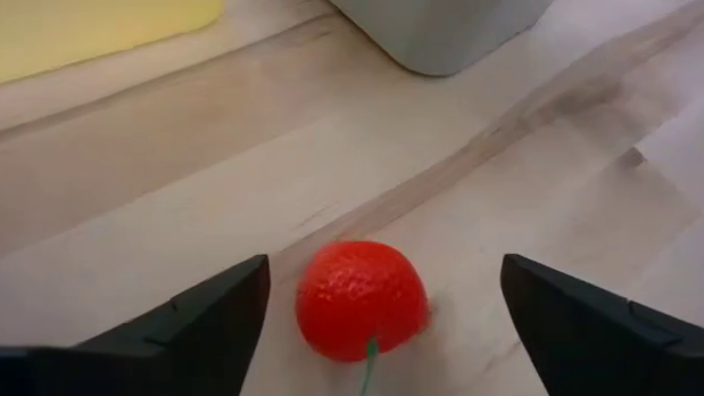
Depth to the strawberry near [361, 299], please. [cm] 10.4 centimeters
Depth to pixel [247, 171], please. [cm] 14.6 centimeters
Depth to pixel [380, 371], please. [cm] 12.1 centimeters
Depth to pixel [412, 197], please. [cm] 15.3 centimeters
